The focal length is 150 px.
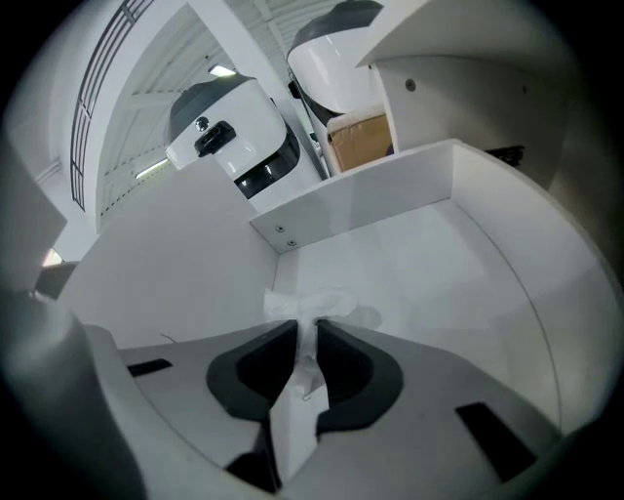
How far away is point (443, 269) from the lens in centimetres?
12.1

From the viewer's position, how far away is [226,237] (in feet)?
0.495

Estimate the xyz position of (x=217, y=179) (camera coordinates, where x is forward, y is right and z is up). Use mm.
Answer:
(154, -115, 84)

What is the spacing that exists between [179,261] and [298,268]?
0.468 ft

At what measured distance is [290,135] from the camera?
52.6cm

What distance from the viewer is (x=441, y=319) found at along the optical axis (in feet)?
0.327

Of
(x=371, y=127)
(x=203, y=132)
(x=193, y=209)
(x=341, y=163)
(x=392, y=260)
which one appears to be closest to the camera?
(x=193, y=209)

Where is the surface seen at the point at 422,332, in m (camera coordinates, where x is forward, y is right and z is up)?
(0.103, 0.100, -0.077)

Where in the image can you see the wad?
(318, 306)

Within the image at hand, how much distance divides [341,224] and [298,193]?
69 mm

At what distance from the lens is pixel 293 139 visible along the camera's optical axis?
543 millimetres

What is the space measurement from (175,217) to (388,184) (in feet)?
0.713

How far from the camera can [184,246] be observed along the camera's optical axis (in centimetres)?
10.4

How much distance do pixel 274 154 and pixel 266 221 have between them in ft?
1.489

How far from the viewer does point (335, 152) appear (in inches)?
10.01

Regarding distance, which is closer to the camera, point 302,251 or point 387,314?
point 387,314

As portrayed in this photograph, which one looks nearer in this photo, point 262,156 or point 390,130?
point 390,130

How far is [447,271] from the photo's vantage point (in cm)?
11.7
